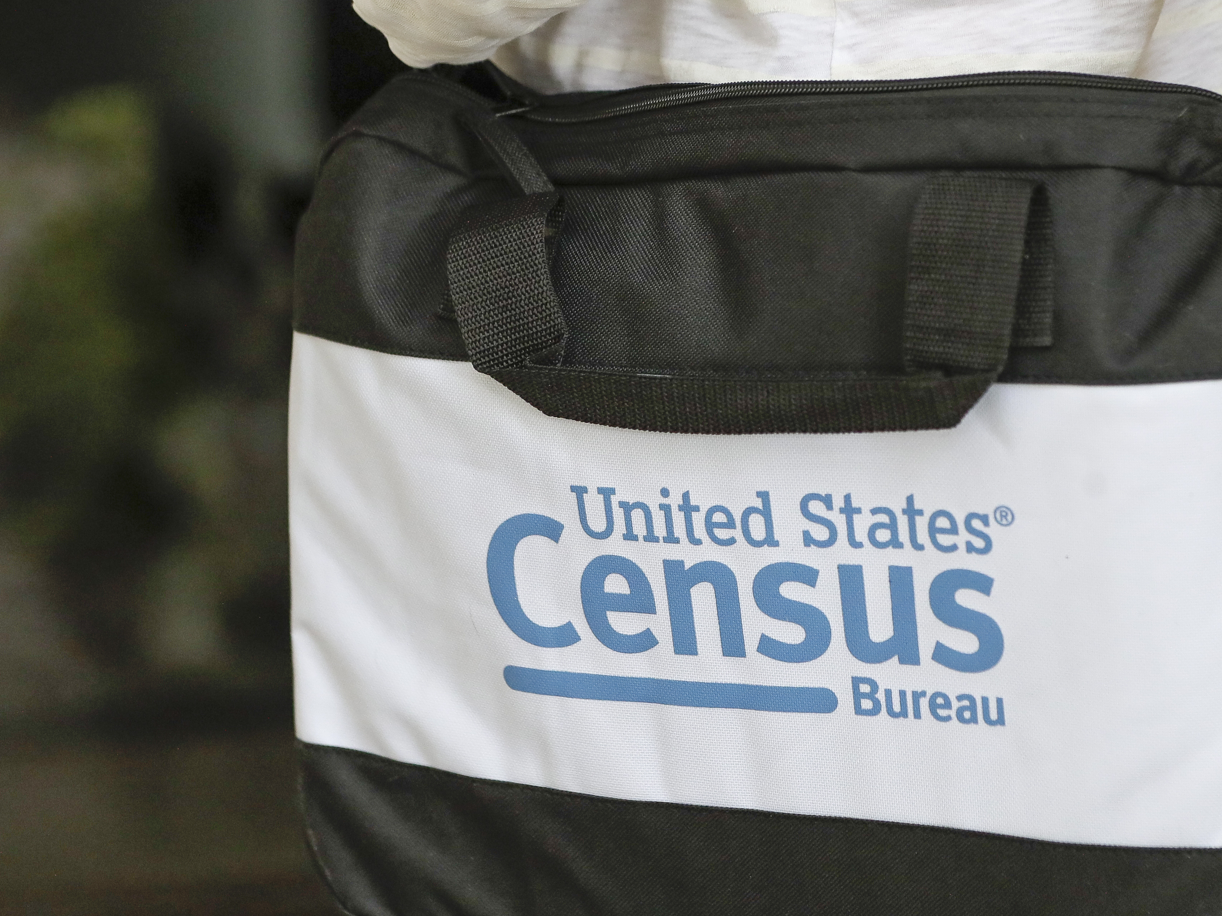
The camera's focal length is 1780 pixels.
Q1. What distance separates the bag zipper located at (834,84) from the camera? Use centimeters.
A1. 66.3 cm.

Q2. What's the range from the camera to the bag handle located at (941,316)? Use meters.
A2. 0.632 m.

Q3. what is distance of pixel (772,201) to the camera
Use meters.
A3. 0.673 m.

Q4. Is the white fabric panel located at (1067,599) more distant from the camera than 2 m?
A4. Nope.

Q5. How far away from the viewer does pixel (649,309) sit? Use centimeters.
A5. 68.7 cm.

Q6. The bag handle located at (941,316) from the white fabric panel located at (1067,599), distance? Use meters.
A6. 0.111 m.

